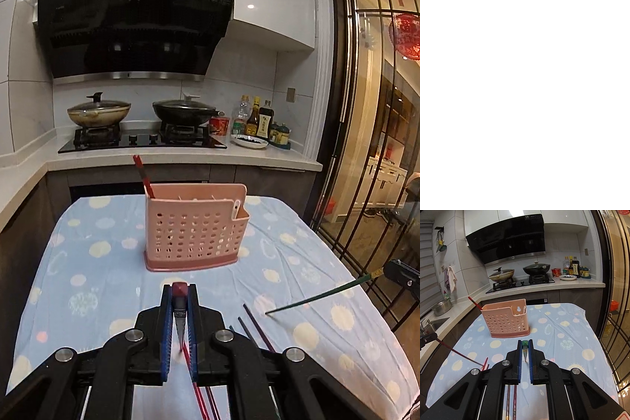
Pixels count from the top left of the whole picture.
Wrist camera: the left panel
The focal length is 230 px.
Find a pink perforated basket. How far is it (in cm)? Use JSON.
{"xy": [196, 228], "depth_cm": 37.9}
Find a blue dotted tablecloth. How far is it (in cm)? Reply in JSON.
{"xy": [105, 287], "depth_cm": 37.1}
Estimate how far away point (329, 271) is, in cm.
44.5
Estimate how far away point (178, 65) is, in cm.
105.2
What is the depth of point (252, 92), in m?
1.300
